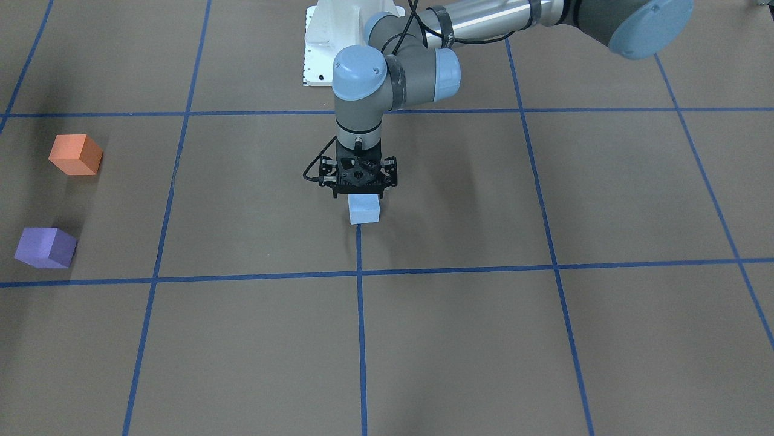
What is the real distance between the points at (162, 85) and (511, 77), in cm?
86.1
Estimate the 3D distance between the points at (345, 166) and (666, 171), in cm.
77.1
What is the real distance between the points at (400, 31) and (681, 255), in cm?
74.0
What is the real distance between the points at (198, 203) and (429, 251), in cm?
49.5
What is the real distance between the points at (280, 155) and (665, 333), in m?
0.869
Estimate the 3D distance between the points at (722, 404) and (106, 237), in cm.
122.0
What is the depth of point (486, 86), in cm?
105.3
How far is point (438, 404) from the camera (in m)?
0.739
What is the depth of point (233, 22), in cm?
109.3
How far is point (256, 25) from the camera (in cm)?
109.6
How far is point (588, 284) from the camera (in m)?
0.846
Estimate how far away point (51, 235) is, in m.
0.776
